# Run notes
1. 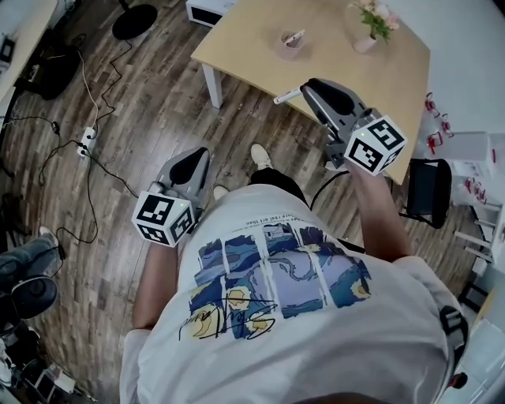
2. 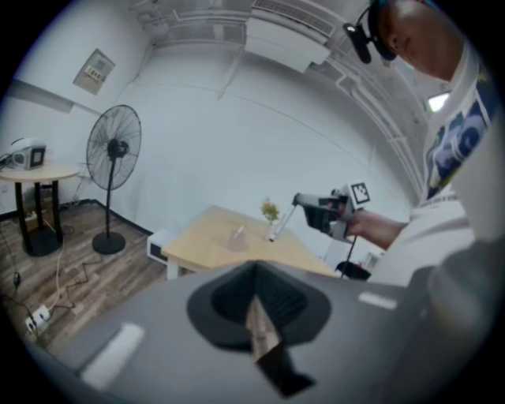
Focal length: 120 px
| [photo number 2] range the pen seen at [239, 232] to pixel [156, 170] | 141 cm |
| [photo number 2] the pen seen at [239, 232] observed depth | 60 cm |
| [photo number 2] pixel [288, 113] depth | 131 cm |
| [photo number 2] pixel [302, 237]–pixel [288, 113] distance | 168 cm |
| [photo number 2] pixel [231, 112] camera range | 124 cm |
